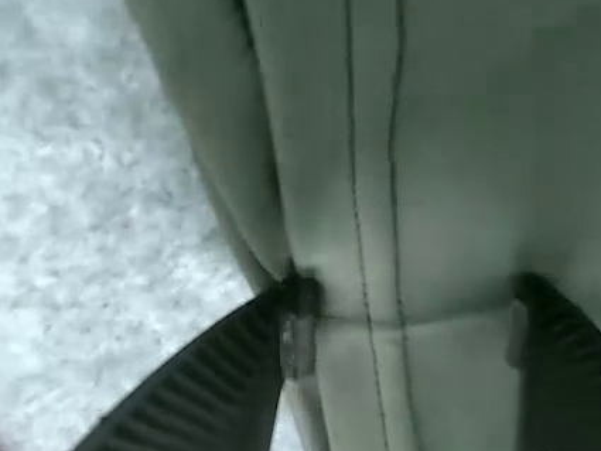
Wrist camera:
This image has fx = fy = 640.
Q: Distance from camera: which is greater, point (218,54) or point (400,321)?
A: Point (400,321)
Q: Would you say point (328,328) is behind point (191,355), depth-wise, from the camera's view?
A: Yes
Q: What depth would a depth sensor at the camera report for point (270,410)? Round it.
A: 11cm
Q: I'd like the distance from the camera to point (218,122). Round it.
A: 10cm
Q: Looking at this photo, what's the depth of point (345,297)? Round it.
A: 12cm
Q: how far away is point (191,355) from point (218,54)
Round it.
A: 5cm
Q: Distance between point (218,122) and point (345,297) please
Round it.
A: 4cm
